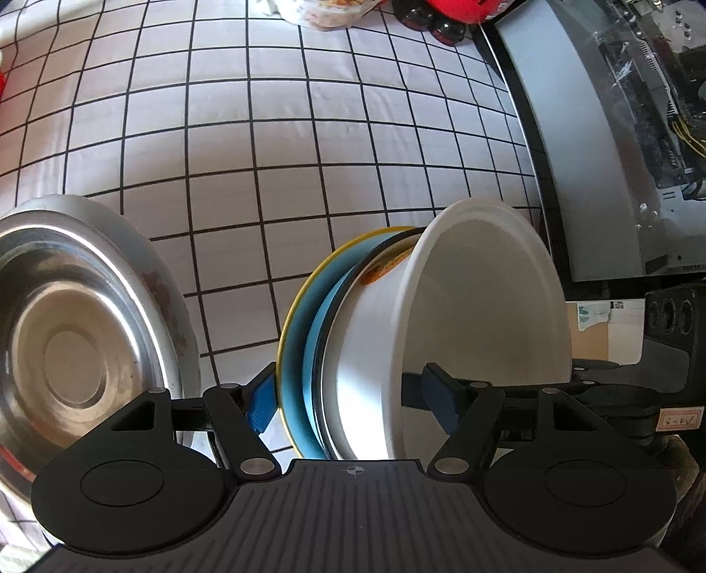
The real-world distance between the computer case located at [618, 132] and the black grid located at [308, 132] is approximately 11.0 inches.
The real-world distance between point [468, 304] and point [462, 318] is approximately 0.3 inches.
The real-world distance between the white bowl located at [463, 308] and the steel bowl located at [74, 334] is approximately 9.5 inches.
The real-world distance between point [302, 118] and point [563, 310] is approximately 8.7 inches.
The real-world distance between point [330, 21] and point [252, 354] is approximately 11.2 inches.
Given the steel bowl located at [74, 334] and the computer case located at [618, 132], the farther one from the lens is the computer case.
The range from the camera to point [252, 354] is 8.2 inches.
